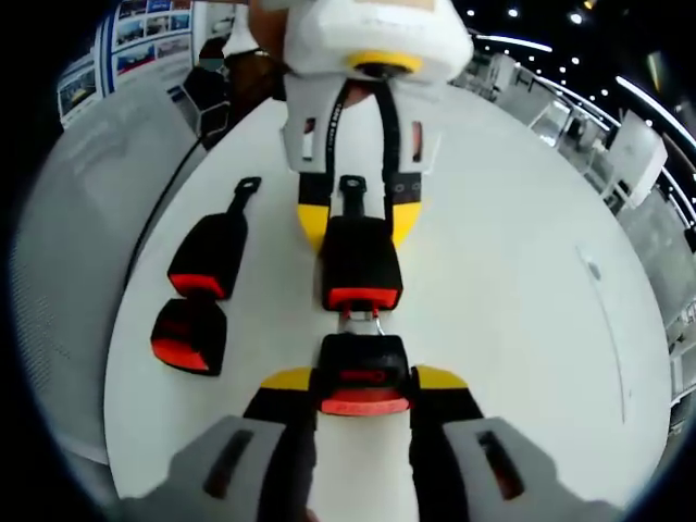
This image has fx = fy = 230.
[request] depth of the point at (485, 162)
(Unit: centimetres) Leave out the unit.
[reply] 33.7
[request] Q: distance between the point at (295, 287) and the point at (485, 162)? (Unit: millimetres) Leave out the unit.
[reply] 385
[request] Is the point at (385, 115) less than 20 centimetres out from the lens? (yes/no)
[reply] Yes
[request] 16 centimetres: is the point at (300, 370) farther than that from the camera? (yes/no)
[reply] No
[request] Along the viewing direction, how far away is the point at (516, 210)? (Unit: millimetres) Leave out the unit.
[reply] 260
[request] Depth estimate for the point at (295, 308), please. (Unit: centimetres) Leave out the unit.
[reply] 15.6
